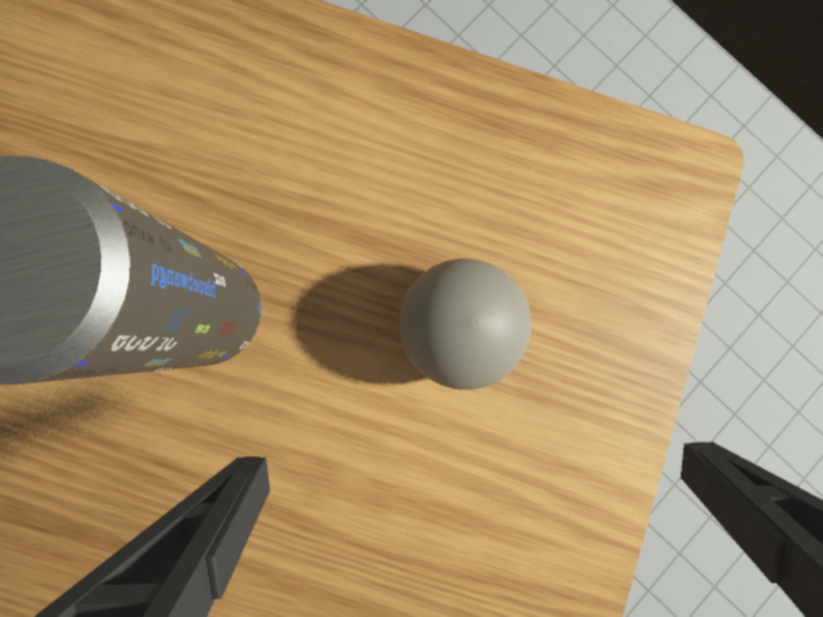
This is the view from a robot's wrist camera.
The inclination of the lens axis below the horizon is 85 degrees.
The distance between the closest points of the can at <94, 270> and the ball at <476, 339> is 65 mm.
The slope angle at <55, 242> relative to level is 0 degrees.
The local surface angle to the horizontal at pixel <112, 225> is 46 degrees.
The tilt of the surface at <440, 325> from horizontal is 27 degrees.
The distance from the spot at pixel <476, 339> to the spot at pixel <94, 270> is 127 mm.
